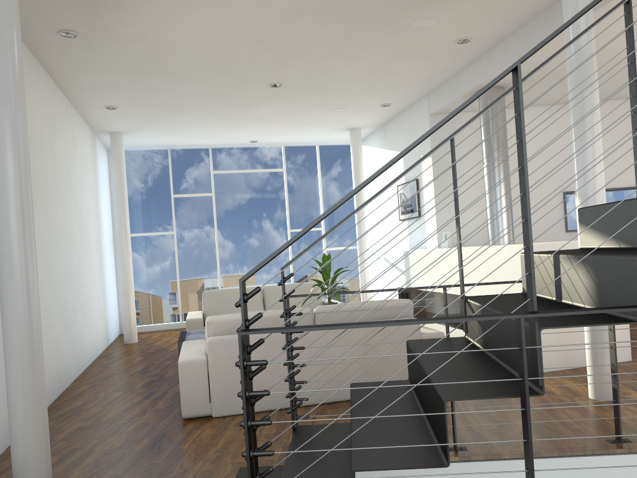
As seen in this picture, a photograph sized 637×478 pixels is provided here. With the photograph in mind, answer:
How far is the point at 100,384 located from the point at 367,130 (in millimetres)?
4490

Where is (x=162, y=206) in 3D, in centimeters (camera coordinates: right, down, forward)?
(-209, -62, 738)

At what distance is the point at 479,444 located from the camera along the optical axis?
2.42m

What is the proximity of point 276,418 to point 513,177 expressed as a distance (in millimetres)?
3755

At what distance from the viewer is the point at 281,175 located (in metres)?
7.75

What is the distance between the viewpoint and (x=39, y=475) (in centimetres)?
230

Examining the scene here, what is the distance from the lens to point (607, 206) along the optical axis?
2005 millimetres

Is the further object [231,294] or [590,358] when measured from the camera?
[231,294]

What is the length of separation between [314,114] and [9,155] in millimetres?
4158

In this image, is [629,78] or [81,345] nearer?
[629,78]

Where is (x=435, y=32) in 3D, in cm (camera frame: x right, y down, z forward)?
(84, -158, 396)

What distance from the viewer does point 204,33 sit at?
3.70 m

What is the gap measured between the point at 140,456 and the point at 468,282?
282 centimetres

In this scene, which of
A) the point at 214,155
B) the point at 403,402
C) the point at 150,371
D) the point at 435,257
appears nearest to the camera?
the point at 403,402

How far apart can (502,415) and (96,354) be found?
4.11m

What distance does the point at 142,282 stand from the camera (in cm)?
731

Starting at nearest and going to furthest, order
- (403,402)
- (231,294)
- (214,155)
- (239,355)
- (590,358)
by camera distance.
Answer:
1. (239,355)
2. (403,402)
3. (590,358)
4. (231,294)
5. (214,155)

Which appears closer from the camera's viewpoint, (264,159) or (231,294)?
(231,294)

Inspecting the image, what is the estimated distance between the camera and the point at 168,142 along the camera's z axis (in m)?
7.01

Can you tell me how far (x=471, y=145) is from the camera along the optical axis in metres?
5.58

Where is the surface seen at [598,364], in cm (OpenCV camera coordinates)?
(148, 59, 293)

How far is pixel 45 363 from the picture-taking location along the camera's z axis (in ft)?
11.9

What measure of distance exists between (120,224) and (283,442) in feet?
14.3
